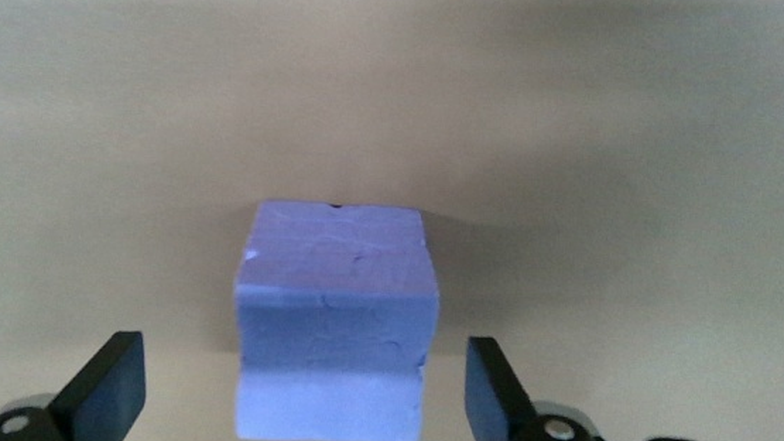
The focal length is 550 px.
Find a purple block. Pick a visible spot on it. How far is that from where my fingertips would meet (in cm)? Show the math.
Where the fingertips would meet: at (306, 364), depth: about 16.4 cm
Purple block: at (336, 294), depth: about 15.5 cm
Ahead = object depth - fingertip depth = 15.5 - 16.4 = -0.9 cm
Right of the fingertips: about 0.9 cm
Down from the fingertips: about -2.3 cm
Straight-line distance = sqrt(ahead^2 + right^2 + down^2) = sqrt((-0.9)^2 + 0.9^2 + (-2.3)^2) = 2.6 cm
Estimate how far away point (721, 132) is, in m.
0.20
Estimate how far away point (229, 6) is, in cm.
17.7
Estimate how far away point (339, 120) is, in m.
0.19
